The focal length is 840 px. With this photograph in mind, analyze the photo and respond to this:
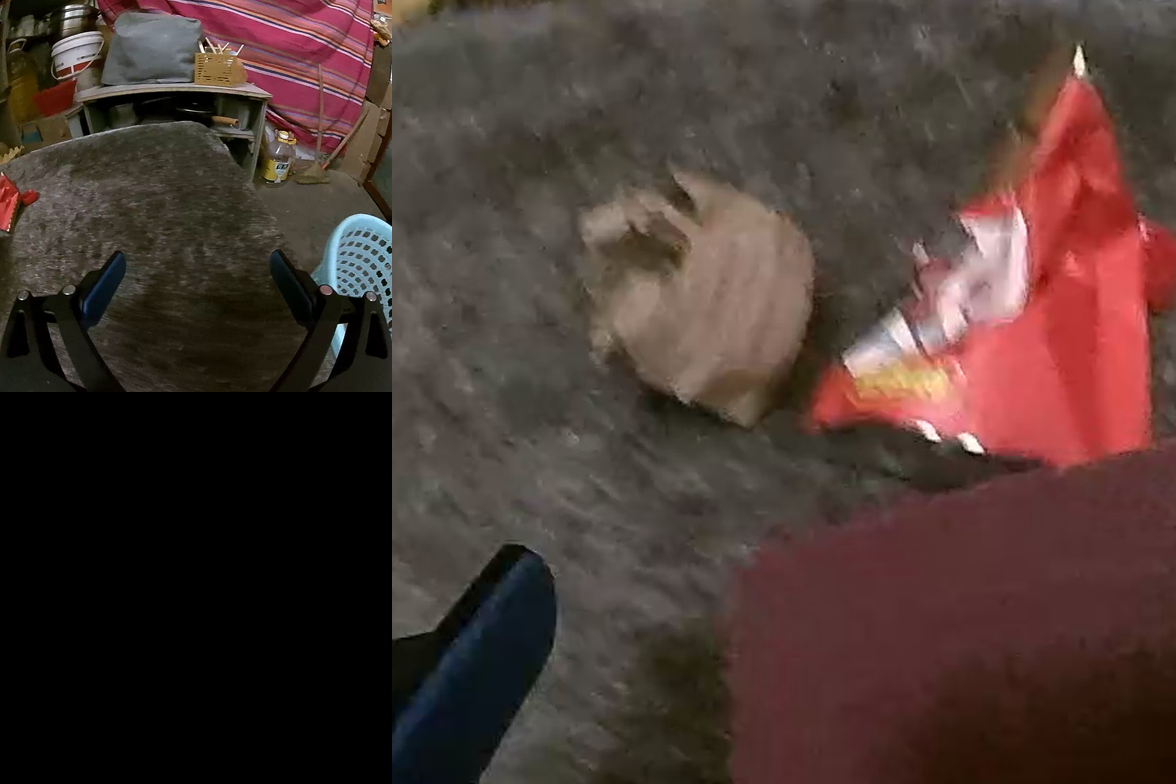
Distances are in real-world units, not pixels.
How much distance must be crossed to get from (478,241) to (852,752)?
0.615ft

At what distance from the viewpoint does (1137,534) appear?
0.10 meters

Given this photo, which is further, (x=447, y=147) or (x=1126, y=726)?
(x=447, y=147)

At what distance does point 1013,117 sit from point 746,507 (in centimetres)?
16.4

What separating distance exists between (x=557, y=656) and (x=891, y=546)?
0.07 metres

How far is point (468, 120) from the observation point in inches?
11.11

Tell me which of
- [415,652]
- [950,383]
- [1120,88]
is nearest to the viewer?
[415,652]

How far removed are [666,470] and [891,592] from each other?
7.4 centimetres

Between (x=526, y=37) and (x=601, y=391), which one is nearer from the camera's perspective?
(x=601, y=391)

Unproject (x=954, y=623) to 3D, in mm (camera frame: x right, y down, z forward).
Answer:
(23, 33, 115)

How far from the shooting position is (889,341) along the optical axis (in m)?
0.16

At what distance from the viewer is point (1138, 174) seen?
0.23m

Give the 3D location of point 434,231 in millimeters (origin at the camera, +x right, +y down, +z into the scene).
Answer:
(-111, -48, 245)

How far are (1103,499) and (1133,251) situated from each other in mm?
86

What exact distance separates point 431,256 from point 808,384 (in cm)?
12.8

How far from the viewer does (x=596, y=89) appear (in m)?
0.28

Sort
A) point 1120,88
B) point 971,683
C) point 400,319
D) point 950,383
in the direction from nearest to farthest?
point 971,683, point 950,383, point 400,319, point 1120,88

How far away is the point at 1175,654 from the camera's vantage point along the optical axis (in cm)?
9.8

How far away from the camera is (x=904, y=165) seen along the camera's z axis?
0.805ft

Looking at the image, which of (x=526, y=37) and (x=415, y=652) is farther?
(x=526, y=37)

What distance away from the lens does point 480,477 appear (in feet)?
0.60

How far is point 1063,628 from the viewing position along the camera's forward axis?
10.6 centimetres

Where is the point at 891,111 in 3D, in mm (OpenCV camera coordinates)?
(34, -93, 264)
